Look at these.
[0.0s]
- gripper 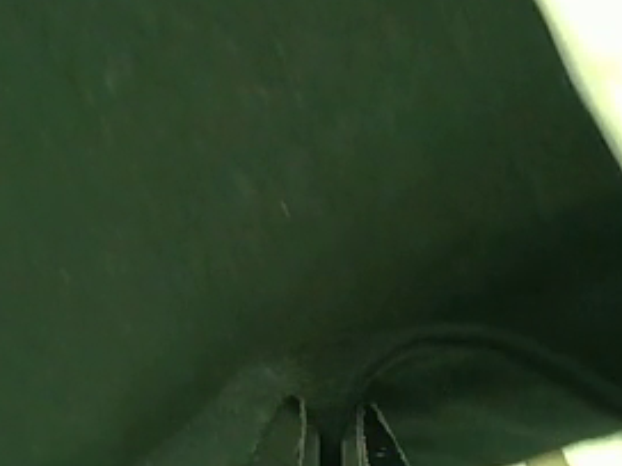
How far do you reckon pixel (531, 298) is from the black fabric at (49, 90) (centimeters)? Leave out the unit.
14.1
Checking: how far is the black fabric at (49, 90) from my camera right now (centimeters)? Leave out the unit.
24.9
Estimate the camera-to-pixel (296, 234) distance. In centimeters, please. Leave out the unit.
22.2
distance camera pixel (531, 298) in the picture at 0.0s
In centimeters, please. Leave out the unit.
19.3
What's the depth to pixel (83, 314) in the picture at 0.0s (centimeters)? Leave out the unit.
27.8
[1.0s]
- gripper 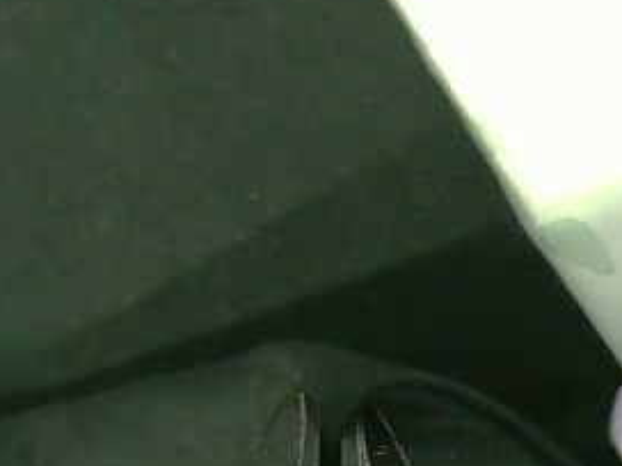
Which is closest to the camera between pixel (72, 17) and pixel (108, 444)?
pixel (72, 17)
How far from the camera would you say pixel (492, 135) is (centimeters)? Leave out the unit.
17.1
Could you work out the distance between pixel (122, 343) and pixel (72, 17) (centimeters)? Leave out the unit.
9.2
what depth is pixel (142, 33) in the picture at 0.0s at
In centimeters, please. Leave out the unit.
22.4
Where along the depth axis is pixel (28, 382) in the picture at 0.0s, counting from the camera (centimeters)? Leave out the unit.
31.0
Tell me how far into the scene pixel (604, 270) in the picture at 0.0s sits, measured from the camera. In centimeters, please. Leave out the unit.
18.2
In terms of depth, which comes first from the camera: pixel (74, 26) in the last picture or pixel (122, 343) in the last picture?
pixel (74, 26) in the last picture
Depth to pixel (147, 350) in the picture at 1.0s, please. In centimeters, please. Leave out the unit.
25.4
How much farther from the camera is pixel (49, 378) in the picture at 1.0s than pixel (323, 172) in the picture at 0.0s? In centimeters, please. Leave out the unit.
7.4
